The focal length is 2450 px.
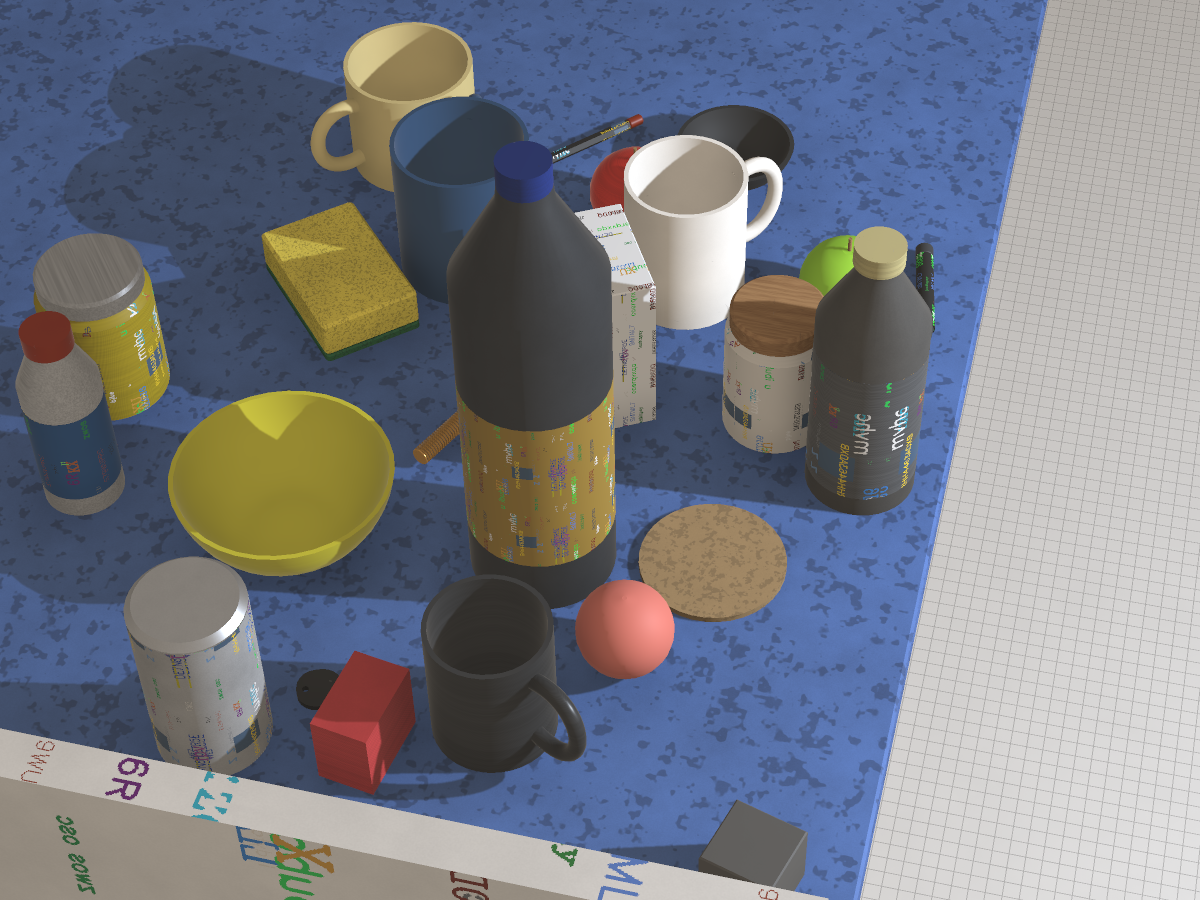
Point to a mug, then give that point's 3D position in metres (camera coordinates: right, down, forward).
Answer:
(500, 703), at (-0.054, 0.137, 1.323)

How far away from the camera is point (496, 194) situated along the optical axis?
1257 mm

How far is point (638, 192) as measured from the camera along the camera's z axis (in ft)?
5.23

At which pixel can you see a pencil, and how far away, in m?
[597, 138], 1.723 m

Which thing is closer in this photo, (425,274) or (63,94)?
(425,274)

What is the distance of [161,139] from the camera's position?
1.74 metres

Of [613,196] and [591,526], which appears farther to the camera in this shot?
[613,196]

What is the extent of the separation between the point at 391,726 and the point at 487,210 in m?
0.30

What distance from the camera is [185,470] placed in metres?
1.47

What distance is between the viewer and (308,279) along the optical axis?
1.59m

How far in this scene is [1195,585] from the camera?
2387 millimetres

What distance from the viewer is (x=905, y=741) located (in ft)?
7.44

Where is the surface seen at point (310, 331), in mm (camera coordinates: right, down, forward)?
(-189, -77, 1599)

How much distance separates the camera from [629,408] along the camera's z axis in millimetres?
1533

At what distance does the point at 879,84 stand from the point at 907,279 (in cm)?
41.0

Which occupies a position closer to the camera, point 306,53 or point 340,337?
point 340,337

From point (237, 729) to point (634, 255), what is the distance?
37.4 cm

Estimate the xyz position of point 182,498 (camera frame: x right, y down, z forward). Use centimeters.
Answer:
(-24.9, 2.9, 146.1)

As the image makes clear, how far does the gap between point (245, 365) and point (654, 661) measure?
1.222ft
